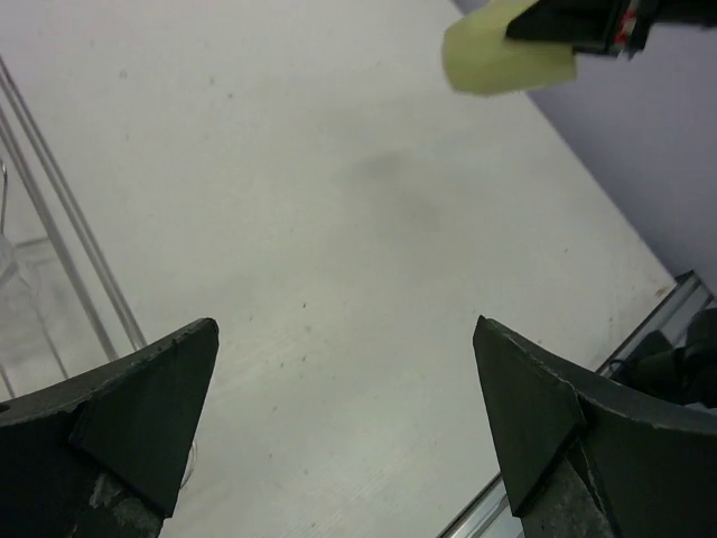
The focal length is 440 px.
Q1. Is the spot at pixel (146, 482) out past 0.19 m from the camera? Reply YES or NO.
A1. NO

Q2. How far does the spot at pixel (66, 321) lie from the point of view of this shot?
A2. 0.328 m

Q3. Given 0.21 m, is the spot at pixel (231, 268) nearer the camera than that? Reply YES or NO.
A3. NO

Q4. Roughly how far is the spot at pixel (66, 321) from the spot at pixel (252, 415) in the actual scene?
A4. 0.159 m

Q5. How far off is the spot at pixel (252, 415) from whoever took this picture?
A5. 0.352 m

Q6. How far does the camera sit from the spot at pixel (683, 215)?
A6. 0.707 m

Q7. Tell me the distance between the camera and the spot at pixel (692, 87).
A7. 0.643 m

